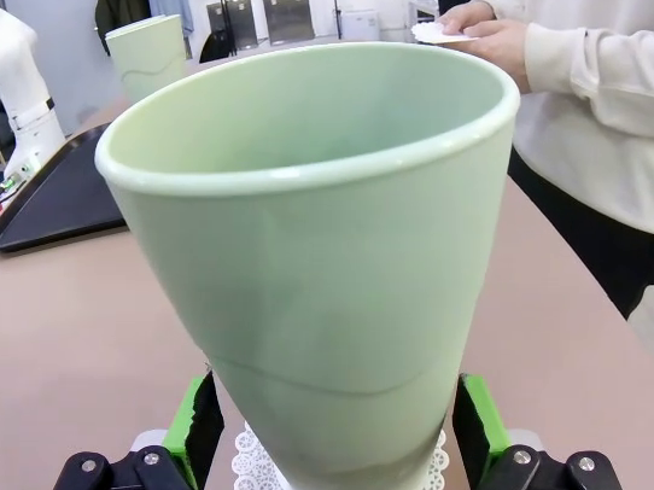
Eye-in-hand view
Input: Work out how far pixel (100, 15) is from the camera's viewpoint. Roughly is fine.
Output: 3.23 m.
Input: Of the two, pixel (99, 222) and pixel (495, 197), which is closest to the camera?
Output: Pixel (495, 197).
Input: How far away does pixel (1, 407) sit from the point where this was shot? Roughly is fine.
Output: 0.22 m.
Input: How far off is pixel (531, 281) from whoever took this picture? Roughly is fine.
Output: 0.26 m.
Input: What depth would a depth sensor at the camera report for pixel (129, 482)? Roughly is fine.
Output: 0.09 m.
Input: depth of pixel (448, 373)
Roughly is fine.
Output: 0.10 m.
